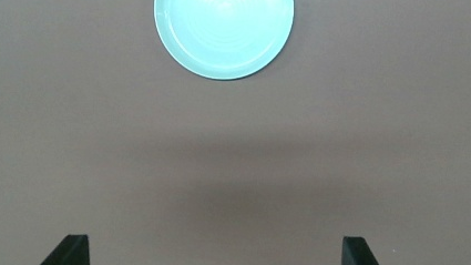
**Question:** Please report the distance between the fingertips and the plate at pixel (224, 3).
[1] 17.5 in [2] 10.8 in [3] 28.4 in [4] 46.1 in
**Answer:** [1]

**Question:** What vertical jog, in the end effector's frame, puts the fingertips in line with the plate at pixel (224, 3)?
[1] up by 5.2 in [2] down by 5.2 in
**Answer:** [1]

